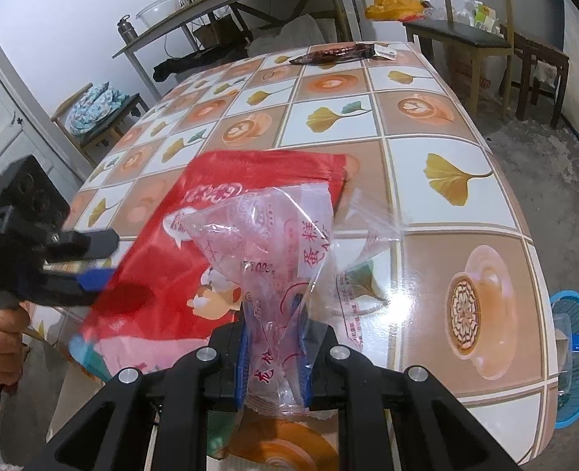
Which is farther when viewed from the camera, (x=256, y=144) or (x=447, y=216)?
(x=256, y=144)

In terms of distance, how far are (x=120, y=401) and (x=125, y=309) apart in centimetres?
11.2

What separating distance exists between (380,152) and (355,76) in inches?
7.15

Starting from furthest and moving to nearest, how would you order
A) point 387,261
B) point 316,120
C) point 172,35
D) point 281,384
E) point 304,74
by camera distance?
point 172,35 → point 304,74 → point 316,120 → point 387,261 → point 281,384

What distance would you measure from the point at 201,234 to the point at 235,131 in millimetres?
225

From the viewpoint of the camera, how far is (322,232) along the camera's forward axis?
0.091 meters

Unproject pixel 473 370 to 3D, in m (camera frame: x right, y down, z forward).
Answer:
(0.093, 0.065, 0.091)

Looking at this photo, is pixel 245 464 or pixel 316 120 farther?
pixel 316 120

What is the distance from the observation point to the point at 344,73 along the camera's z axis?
313 millimetres

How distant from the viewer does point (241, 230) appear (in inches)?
3.68

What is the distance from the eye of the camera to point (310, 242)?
0.294 feet

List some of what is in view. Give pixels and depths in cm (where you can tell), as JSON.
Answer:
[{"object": "crumpled clear plastic bag", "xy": [273, 251]}, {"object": "dark wrapper", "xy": [336, 52], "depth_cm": 34.4}, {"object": "tiled table", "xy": [458, 125], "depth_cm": 19.3}, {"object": "red snack bag", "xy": [173, 251], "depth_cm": 15.6}]

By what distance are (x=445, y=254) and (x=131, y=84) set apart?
1.967m

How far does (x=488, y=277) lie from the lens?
0.376 feet

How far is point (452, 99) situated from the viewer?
0.227 metres

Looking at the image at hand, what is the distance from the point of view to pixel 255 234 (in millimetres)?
92

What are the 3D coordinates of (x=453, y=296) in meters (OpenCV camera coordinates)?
(0.089, 0.032, 0.116)

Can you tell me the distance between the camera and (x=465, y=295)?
0.114 metres
